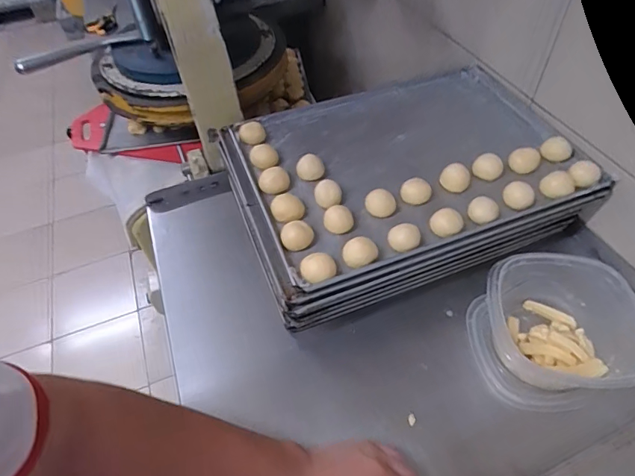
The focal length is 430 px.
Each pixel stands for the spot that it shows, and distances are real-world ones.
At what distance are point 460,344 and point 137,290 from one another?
4.444 ft

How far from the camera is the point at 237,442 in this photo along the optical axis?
0.402 meters

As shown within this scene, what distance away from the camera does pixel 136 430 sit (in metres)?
0.360

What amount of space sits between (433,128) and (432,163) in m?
0.071

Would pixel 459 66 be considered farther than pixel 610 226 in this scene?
Yes

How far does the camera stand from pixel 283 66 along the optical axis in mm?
898

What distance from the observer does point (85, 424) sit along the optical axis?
338 mm

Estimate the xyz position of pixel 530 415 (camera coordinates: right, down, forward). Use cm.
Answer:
(23.8, 19.8, 47.7)

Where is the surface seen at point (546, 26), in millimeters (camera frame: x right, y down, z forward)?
(326, -301, 609)

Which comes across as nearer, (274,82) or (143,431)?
(143,431)

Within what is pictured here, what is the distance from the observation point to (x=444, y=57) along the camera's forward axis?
761mm

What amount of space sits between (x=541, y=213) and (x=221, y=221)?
483 mm

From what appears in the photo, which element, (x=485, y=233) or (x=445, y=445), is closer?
(x=445, y=445)

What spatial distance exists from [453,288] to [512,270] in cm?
10.1

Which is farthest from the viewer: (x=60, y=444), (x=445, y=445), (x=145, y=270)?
(x=145, y=270)

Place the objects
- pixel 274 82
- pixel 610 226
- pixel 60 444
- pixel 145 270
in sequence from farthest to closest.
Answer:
pixel 145 270 > pixel 274 82 > pixel 610 226 > pixel 60 444

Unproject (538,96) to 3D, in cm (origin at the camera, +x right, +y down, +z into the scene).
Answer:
(33.8, -21.7, 65.5)

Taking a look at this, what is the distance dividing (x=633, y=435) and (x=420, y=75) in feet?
1.986

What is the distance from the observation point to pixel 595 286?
0.520 meters

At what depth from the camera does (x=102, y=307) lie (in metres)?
1.880

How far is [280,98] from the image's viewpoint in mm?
956

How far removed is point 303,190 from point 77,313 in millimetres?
1723

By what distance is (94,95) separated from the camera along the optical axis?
7.005 ft
